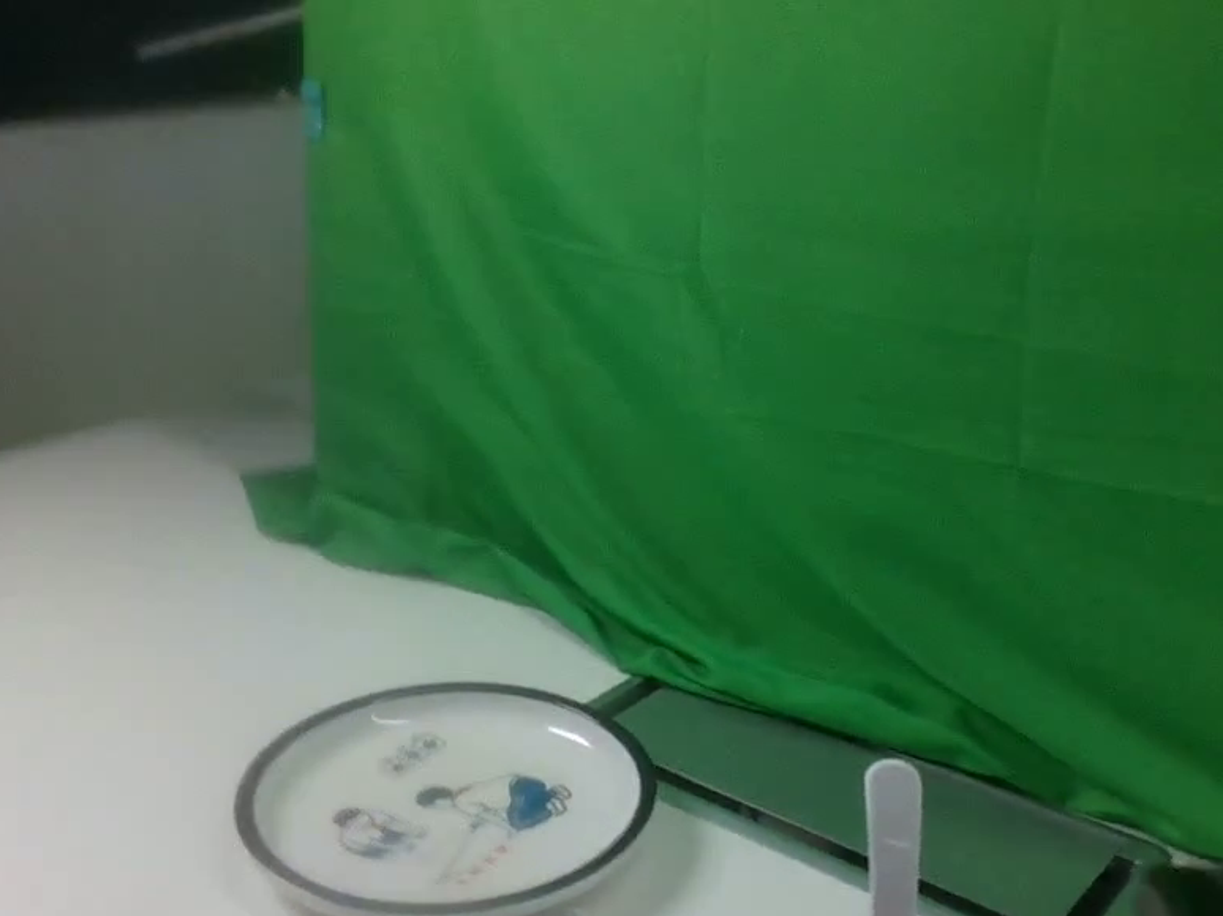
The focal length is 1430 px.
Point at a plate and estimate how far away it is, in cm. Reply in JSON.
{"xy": [443, 807], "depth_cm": 67.4}
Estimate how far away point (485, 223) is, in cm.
83.8
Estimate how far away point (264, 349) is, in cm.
127.4
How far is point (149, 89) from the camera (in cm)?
122.2
